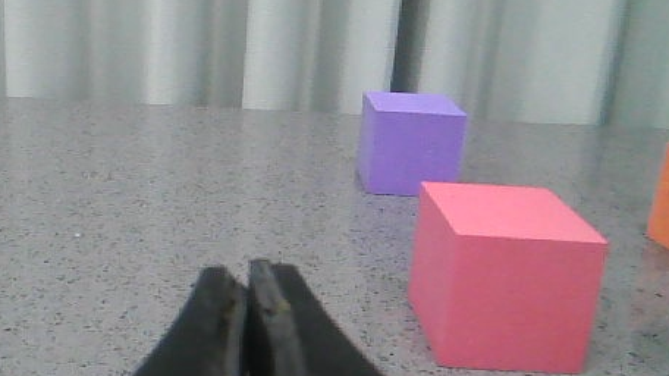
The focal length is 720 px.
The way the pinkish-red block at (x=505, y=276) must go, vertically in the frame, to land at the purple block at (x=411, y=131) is up.
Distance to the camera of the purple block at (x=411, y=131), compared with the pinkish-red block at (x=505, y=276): farther.
